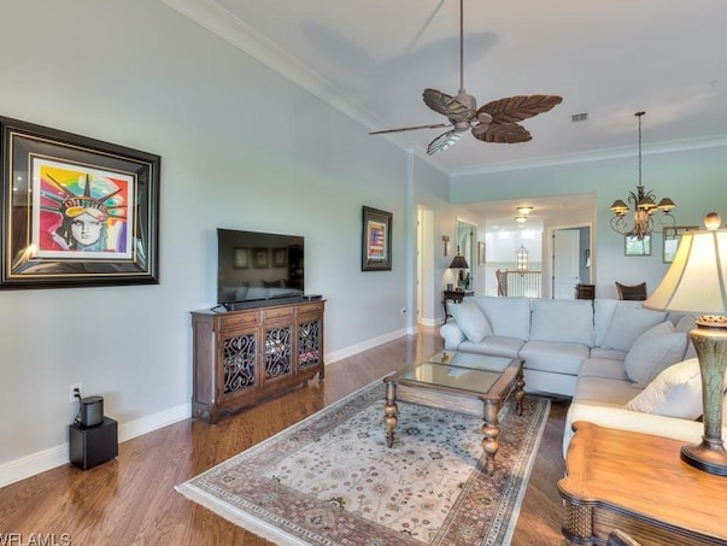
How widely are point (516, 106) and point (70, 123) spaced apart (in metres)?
2.91

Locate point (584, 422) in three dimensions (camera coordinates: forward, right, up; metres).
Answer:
(1.68, 0.95, -0.64)

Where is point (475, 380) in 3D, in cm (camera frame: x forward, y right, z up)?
(278, 79, -76)

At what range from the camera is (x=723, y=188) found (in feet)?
19.8

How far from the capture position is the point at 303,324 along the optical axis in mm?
3897

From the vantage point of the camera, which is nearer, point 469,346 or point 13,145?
point 13,145

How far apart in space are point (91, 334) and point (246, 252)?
4.31ft

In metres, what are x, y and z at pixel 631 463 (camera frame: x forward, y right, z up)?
(1.33, 0.90, -0.64)

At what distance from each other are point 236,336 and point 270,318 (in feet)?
1.26

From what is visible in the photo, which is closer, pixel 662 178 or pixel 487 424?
pixel 487 424

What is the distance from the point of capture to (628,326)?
12.1ft

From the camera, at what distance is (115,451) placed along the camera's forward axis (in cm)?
249

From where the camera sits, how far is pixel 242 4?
10.2ft

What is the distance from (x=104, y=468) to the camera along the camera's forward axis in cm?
239

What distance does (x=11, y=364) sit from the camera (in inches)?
88.2

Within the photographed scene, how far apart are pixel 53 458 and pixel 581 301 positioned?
4.61m

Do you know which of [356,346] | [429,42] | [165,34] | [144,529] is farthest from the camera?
[356,346]

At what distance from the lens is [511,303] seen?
14.4ft

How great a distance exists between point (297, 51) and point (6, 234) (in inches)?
112

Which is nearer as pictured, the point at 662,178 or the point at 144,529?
the point at 144,529

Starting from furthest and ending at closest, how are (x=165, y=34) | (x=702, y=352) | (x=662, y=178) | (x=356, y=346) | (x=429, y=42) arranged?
(x=662, y=178) → (x=356, y=346) → (x=429, y=42) → (x=165, y=34) → (x=702, y=352)

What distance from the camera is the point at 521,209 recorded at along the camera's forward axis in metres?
9.13

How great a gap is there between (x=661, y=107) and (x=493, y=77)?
8.31 feet
